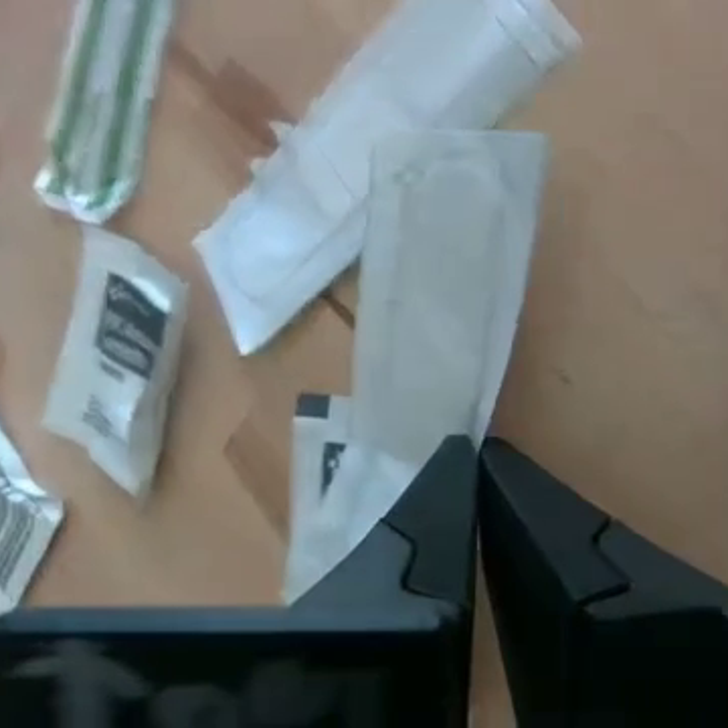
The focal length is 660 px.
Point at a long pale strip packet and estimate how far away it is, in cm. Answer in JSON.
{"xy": [456, 205], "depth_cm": 11.2}
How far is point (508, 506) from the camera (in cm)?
8.3
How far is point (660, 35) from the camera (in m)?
0.106
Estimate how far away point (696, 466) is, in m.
0.100
